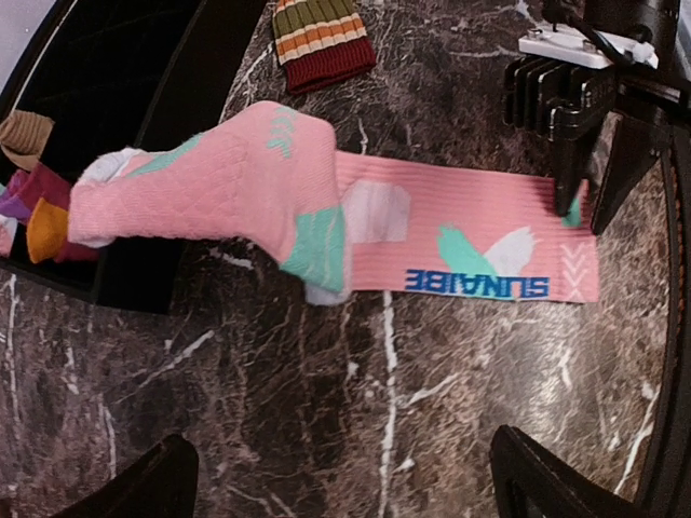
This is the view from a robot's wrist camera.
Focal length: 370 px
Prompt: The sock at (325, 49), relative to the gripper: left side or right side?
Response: Left.

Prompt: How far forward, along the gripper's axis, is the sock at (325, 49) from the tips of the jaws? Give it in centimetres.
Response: 25.7 cm.

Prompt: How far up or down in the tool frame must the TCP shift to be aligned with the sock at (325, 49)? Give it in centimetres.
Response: 13.6 cm up.

